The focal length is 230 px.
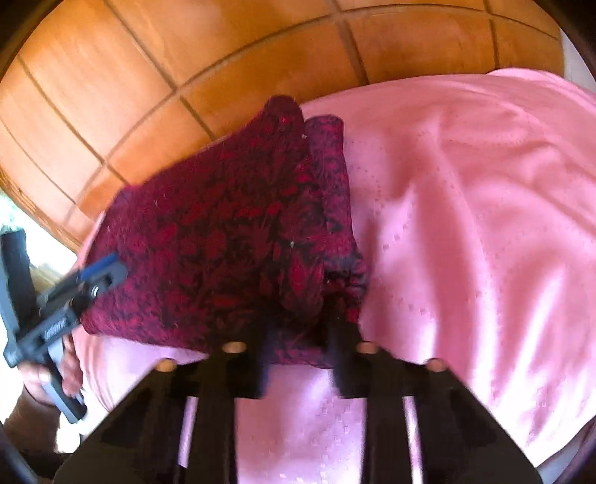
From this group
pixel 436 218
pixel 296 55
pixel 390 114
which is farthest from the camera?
pixel 296 55

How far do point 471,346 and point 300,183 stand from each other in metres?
0.156

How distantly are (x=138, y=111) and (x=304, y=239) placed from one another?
1.944 feet

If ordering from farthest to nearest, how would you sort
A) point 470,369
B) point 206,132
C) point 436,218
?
point 206,132 > point 436,218 > point 470,369

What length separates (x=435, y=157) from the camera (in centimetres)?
18.1

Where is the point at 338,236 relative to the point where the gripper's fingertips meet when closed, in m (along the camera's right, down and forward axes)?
(0.025, -0.044, 0.013)

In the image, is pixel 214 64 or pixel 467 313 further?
pixel 214 64

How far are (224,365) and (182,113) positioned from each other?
0.576 metres

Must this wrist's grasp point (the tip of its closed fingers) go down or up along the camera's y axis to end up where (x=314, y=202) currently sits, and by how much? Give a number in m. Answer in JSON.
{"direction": "up", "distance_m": 0.066}

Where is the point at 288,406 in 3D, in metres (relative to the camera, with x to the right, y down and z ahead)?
(-0.006, 0.104, 0.126)

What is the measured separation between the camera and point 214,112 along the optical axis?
445 mm

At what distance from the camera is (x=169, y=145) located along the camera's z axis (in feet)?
1.652

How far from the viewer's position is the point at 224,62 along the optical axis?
345mm

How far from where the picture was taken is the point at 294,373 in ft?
0.450

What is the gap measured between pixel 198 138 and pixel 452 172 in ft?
1.832

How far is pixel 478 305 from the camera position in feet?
0.355

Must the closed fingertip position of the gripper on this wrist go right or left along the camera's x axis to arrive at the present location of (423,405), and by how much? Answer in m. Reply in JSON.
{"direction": "right", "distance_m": 0.041}

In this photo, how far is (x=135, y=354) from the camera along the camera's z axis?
209mm

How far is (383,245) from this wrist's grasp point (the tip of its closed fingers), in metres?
0.079

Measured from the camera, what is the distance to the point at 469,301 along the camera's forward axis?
11.3 centimetres

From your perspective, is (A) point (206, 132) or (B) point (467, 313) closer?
(B) point (467, 313)

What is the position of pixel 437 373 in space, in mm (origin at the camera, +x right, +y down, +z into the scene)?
(49, 44, 61)

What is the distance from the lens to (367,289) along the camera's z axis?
0.146 metres

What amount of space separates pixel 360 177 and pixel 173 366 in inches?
8.00

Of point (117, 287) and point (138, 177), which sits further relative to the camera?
point (138, 177)

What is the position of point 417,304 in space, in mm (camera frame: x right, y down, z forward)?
(75, 35, 128)

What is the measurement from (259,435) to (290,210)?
0.527 feet
